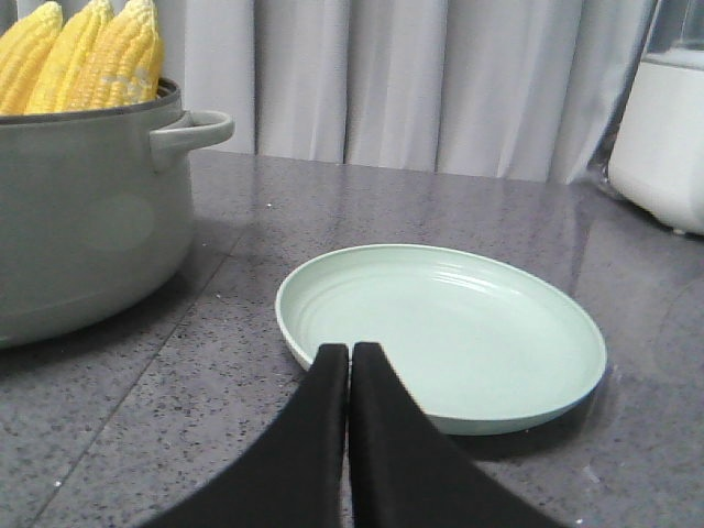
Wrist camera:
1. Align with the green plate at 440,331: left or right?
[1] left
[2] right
2
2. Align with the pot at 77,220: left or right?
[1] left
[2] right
1
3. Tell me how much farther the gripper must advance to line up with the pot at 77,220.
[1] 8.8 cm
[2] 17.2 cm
2
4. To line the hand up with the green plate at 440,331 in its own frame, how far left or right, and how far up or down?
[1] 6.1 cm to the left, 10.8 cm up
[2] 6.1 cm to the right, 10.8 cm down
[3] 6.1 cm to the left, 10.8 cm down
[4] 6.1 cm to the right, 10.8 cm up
2
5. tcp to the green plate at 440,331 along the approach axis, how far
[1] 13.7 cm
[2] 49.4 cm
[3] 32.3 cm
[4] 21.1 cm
4
